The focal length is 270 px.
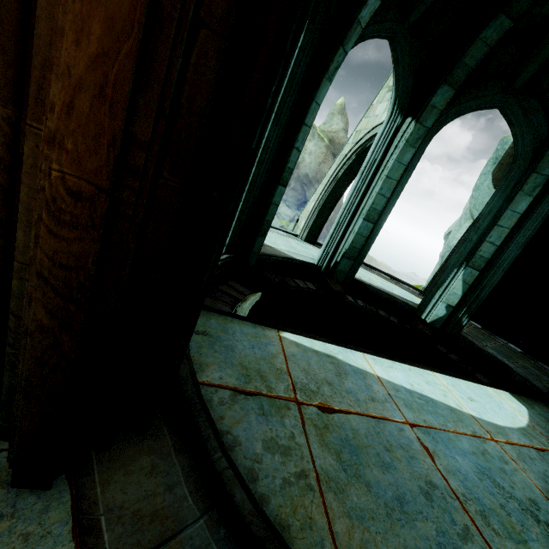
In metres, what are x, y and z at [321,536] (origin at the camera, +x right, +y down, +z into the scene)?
(0.34, 1.89, 1.98)

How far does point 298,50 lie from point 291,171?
2.02 m

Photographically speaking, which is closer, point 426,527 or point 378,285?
point 426,527

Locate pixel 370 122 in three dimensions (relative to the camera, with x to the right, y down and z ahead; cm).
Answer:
(313, -498, 898)

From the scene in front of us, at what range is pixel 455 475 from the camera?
3.05 meters

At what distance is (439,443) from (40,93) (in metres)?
4.73

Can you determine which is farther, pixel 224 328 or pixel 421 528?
pixel 224 328

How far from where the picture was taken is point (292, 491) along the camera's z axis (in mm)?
2184

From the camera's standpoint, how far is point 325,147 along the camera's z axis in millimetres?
49281

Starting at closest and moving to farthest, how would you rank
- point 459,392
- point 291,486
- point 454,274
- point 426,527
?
1. point 291,486
2. point 426,527
3. point 459,392
4. point 454,274

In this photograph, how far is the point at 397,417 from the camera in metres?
3.57

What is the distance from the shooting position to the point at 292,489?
220 cm

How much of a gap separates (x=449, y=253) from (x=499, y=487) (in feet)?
30.2

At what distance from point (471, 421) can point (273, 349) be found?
3287 millimetres

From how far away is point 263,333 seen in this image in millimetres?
4090

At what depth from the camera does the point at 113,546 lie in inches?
58.2

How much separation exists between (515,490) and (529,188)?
6.77 metres

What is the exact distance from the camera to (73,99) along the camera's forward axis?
88 cm

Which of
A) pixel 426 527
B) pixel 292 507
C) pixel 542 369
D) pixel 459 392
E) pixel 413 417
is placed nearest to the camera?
pixel 292 507

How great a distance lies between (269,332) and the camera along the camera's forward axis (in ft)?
13.7

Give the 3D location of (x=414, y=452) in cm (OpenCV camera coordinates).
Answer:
(159, 202, 312)

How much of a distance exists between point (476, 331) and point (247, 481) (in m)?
10.3

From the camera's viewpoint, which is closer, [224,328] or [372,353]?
[224,328]
